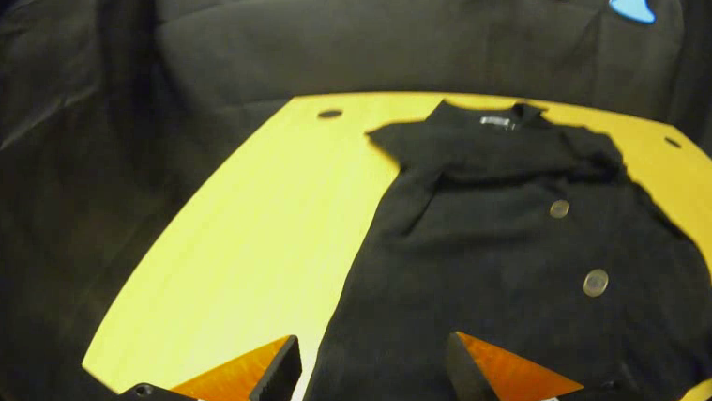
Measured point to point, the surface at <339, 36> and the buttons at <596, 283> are 28.1 in apart.
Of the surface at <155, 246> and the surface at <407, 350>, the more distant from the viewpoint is the surface at <155, 246>.
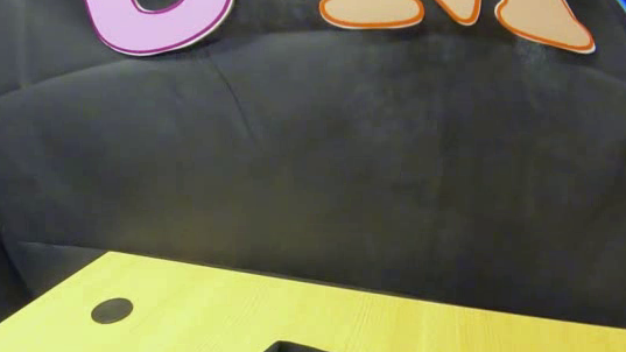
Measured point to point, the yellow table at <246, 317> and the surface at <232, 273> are 4.2 in apart.
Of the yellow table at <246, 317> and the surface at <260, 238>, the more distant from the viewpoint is the surface at <260, 238>.
